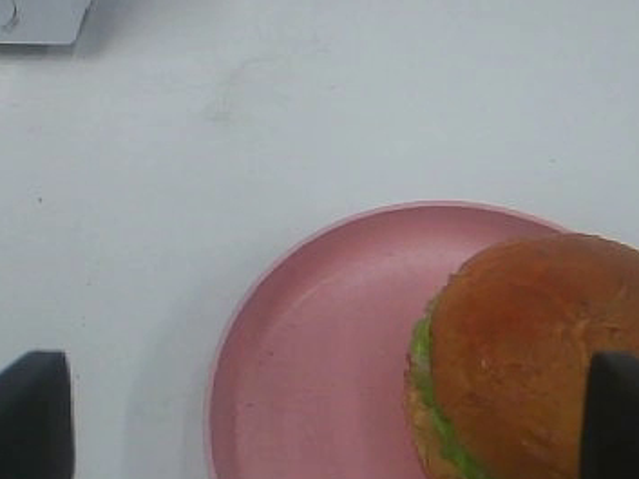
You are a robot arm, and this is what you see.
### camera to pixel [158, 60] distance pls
53.1cm

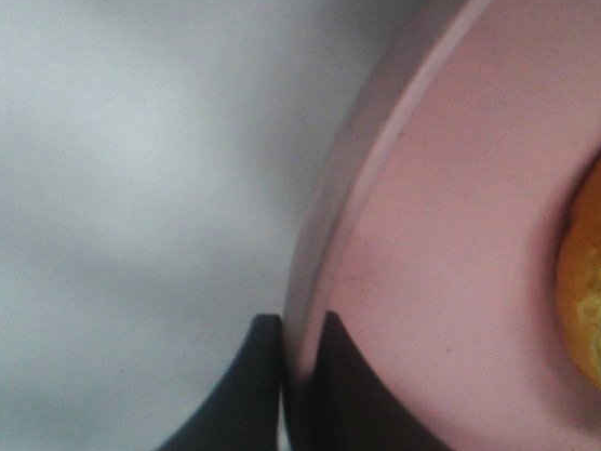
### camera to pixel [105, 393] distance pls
21.0cm

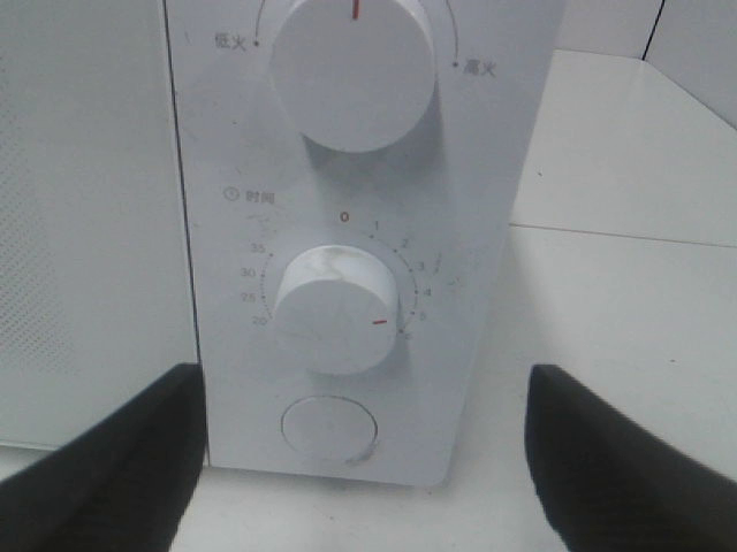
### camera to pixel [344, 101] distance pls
13.2cm

